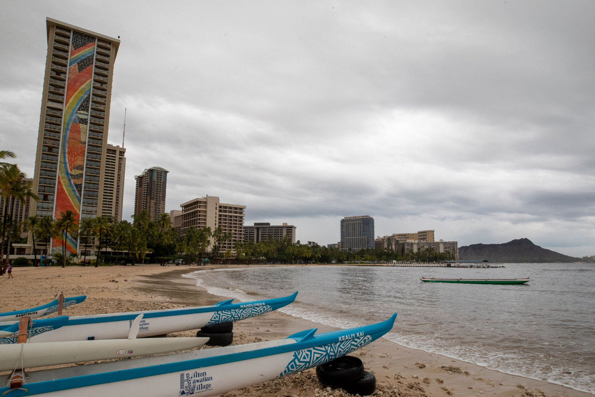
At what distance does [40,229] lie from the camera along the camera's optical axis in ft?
191

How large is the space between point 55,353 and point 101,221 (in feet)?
228

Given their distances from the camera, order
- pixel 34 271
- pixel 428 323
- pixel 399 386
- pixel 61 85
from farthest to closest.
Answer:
pixel 61 85 > pixel 34 271 > pixel 428 323 > pixel 399 386

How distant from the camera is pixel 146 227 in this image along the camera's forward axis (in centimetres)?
7701

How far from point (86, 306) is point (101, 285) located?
11189 millimetres

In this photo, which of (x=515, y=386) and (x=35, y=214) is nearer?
(x=515, y=386)

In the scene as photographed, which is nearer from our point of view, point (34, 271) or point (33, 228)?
point (34, 271)

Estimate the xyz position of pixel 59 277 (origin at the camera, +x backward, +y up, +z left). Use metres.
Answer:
(-29.00, -7.12, 21.05)

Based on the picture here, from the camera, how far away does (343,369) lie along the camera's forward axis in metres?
5.29

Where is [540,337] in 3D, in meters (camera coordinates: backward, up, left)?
(-10.64, -4.74, -8.23)

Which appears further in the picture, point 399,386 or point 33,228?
point 33,228

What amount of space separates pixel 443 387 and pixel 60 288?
22.0 meters

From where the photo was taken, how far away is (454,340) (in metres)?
9.93

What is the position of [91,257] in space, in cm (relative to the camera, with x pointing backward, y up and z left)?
(-7867, -1449, 4923)

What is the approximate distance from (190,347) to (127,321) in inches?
129

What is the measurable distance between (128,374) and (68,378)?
21.4 inches

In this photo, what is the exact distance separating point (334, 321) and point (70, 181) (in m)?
79.3

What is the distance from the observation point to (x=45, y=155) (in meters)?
72.8

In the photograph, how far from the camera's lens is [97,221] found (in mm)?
63369

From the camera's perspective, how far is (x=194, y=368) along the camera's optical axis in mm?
3829

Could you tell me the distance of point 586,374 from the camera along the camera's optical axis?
707 cm

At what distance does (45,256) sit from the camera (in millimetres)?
61839

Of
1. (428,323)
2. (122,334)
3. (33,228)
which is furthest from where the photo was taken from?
(33,228)
